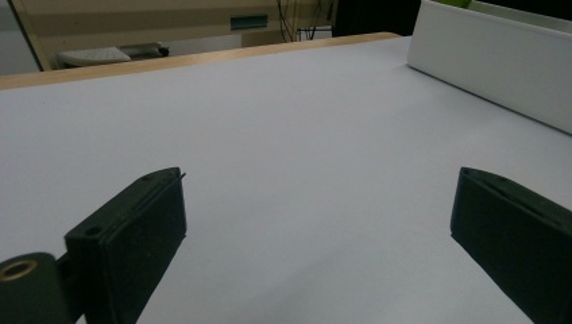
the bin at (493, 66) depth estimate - 36.2 cm.
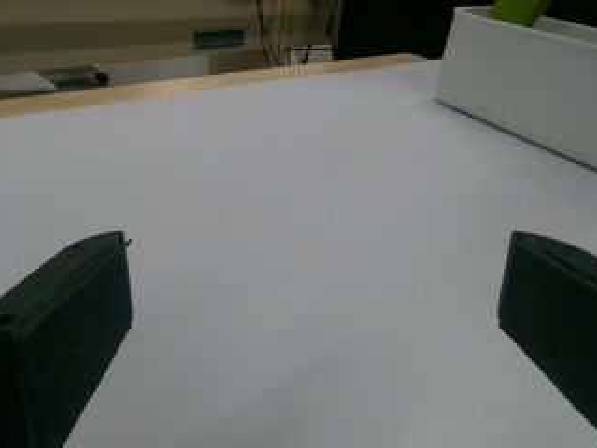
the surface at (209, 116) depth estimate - 37.4 cm.
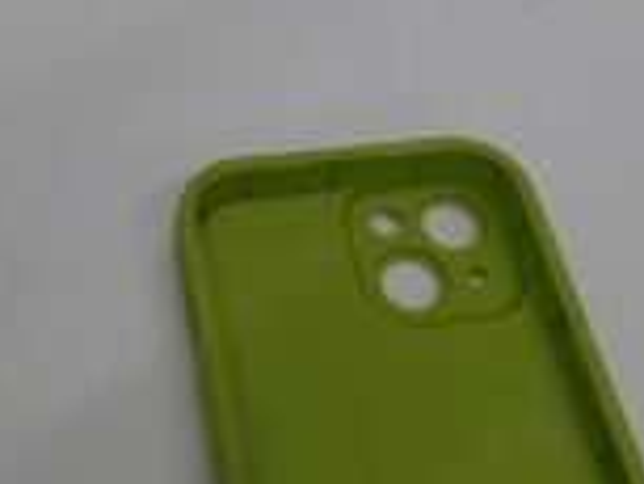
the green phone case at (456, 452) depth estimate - 17.6 cm.
